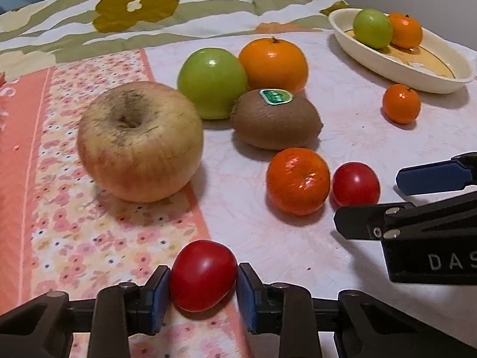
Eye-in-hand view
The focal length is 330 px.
> To drag the small orange located at (296, 176) away from the red tomato located at (203, 273), should I pull it rightward in the picture?
Yes
> When passing the small orange located at (296, 176) over to the red tomato located at (203, 273), does the object travel rightward in the photo?
No
